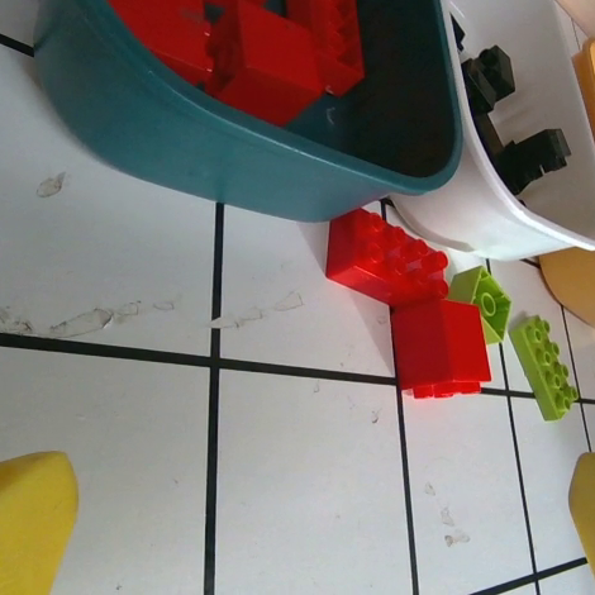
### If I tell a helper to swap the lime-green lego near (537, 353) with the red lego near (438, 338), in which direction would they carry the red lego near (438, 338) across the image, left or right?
right

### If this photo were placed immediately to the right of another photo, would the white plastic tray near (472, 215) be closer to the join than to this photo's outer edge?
no

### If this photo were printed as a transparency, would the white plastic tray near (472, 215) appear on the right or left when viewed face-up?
right

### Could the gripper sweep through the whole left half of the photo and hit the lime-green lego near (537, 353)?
no

